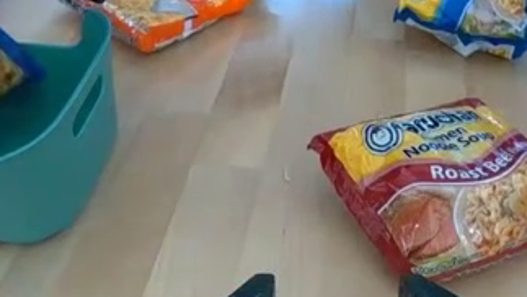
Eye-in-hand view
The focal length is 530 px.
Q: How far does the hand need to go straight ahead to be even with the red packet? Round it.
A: about 0.17 m
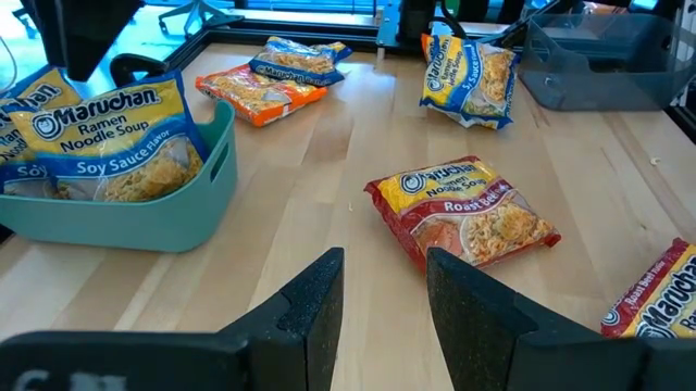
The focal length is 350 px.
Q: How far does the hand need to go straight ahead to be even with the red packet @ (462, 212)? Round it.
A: about 0.18 m
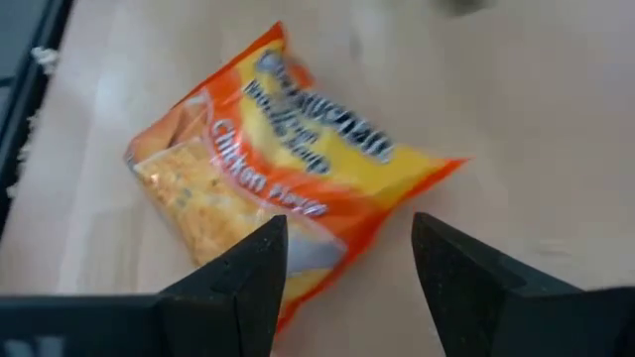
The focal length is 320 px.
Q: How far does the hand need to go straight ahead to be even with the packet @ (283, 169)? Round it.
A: about 0.03 m
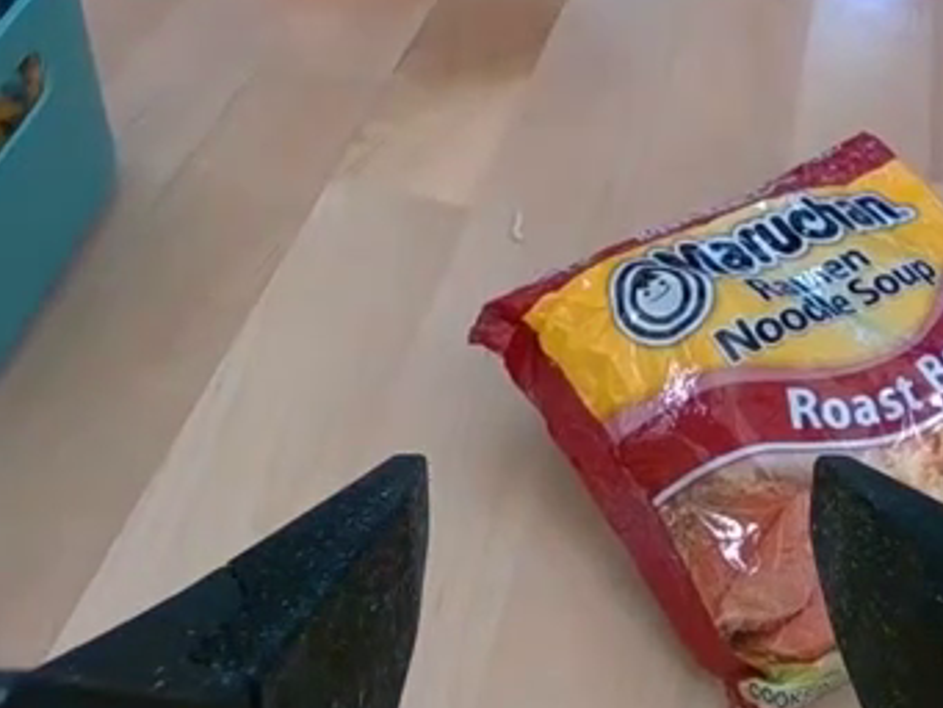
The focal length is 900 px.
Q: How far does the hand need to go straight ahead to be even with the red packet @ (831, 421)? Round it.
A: about 0.08 m
